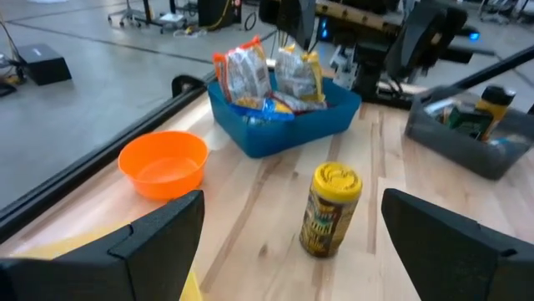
Query: will need to grip the small yellow-lidded jar @ (336, 183), how wide is it
Report lengths in cm.
Result: about 4.6 centimetres
